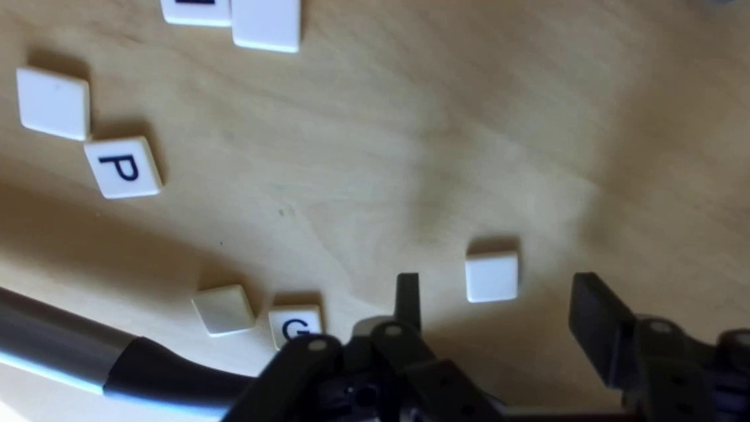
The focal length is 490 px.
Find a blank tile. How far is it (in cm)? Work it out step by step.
Location: (223, 309)
Edges: (200, 318), (248, 302)
Size in the image = sqrt((248 - 200)**2 + (318 - 302)**2) = 51 px
Physical size ~ 2.0 cm
Depth = focal length * physical size / size in the image = 490 * 2.0 / 51 = 19.2 cm
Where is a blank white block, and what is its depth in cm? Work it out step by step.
Location: (491, 269)
Edges: (466, 279), (518, 275)
Size in the image = sqrt((518 - 466)**2 + (279 - 275)**2) = 52 px
Physical size ~ 1.9 cm
Depth = focal length * physical size / size in the image = 490 * 1.9 / 52 = 17.9 cm
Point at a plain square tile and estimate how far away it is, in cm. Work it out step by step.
Location: (52, 91)
Edges: (45, 133), (59, 74)
Size in the image = sqrt((59 - 45)**2 + (133 - 74)**2) = 61 px
Physical size ~ 2.0 cm
Depth = focal length * physical size / size in the image = 490 * 2.0 / 61 = 16.1 cm
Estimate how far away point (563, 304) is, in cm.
18.6
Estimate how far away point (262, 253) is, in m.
0.176
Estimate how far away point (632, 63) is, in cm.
14.5
